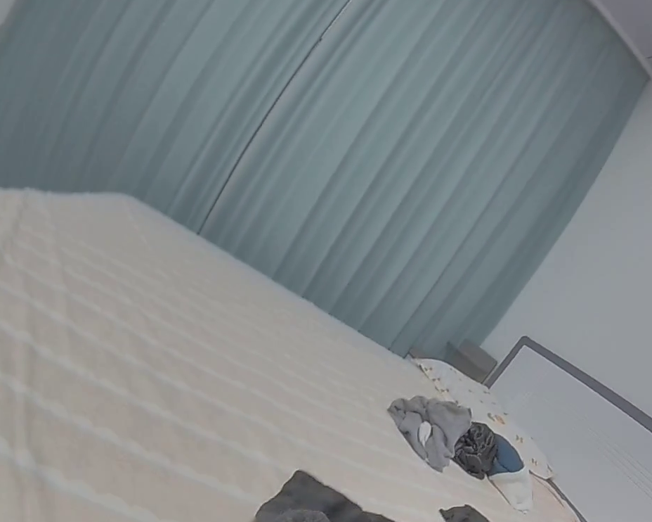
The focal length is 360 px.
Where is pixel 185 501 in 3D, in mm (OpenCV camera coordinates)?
(-129, 213, 267)

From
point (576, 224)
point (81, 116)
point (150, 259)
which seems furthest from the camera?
point (576, 224)

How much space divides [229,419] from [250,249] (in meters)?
1.422

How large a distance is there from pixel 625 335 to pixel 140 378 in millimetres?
1743

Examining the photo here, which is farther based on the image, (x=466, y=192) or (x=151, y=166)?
(x=466, y=192)

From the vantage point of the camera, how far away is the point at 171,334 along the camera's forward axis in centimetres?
55.9

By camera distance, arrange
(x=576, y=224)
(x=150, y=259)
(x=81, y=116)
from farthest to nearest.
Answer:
(x=576, y=224) → (x=81, y=116) → (x=150, y=259)

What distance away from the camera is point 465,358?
1976 mm

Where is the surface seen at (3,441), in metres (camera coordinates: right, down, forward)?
(-0.266, 0.130, 0.206)

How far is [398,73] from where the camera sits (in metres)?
1.785

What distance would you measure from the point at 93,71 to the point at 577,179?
2.687 m

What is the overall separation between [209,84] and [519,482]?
1980 millimetres

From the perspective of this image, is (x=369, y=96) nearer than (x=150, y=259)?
No

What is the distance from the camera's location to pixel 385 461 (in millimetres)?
580

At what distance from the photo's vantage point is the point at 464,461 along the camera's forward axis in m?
0.792

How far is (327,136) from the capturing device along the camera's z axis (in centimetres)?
178.5

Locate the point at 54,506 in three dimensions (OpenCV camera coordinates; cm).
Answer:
(-20.6, 17.1, 18.6)

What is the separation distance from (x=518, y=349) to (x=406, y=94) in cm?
140.7

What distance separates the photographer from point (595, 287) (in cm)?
158.3

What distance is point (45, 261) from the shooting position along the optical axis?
20.19 inches

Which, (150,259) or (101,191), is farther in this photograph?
(101,191)

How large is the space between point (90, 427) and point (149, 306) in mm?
338

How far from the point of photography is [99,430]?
0.285 m
